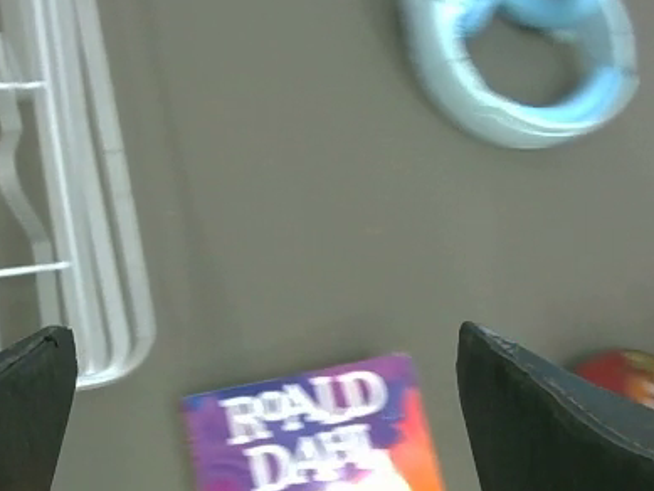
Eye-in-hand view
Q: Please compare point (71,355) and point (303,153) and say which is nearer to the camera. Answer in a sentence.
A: Between point (303,153) and point (71,355), the nearer to the camera turns out to be point (71,355).
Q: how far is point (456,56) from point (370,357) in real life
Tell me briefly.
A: Between point (370,357) and point (456,56), the distance is 219 millimetres.
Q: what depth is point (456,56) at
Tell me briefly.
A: Point (456,56) has a depth from the camera of 469 millimetres.
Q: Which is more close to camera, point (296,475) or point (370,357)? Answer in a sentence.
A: When point (296,475) and point (370,357) are compared by distance to the camera, the closer is point (296,475).
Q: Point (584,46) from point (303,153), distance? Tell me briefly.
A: Going straight from point (584,46) to point (303,153) covers 283 millimetres.
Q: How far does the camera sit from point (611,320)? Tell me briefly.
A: Point (611,320) appears at a camera distance of 491 millimetres.
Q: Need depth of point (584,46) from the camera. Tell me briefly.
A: Point (584,46) appears at a camera distance of 571 millimetres.
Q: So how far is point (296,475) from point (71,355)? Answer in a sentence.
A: In the real scene, point (296,475) and point (71,355) are separated by 221 millimetres, point to point.
